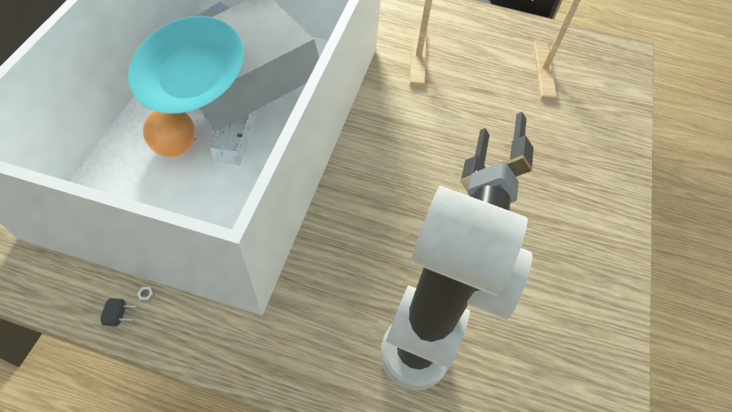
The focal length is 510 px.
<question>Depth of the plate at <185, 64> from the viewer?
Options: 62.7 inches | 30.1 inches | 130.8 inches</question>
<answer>30.1 inches</answer>
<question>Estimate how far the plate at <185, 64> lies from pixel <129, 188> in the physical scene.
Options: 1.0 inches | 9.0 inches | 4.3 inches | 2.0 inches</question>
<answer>9.0 inches</answer>
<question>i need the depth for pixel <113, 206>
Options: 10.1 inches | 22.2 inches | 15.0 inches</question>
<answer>22.2 inches</answer>
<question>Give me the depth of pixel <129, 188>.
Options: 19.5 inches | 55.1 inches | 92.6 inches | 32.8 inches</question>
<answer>32.8 inches</answer>
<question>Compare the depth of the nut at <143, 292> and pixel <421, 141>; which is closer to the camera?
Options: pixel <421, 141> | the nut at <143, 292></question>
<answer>the nut at <143, 292></answer>
